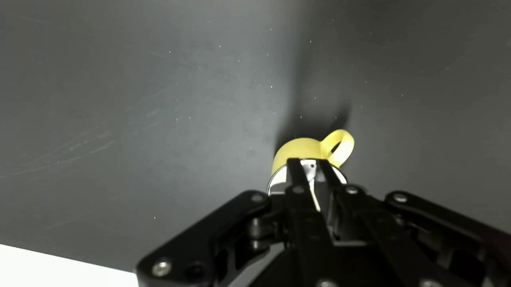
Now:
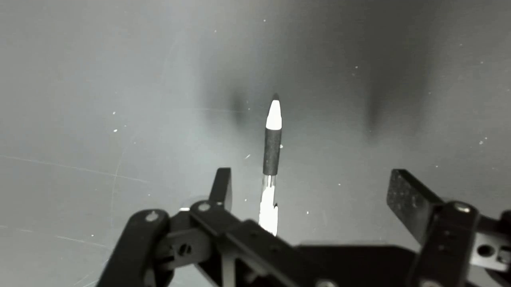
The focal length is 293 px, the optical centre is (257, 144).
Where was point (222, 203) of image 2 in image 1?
on the gripper
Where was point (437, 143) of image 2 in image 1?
out of view
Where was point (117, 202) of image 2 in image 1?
[189, 27]
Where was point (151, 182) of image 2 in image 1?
[211, 13]
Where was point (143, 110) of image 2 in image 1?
out of view
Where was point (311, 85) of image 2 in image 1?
out of view
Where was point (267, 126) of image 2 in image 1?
out of view
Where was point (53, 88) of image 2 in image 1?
out of view
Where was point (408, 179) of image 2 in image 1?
on the gripper
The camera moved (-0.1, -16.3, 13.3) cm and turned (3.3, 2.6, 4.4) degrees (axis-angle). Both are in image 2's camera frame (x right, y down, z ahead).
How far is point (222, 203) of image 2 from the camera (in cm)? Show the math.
Same point in image 1: it moves with the camera, so can't triangulate
Depth by eye ~ 12.4 cm
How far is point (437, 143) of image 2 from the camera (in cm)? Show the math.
Same point in image 1: out of view, so can't triangulate
Depth by eye ~ 21.4 cm
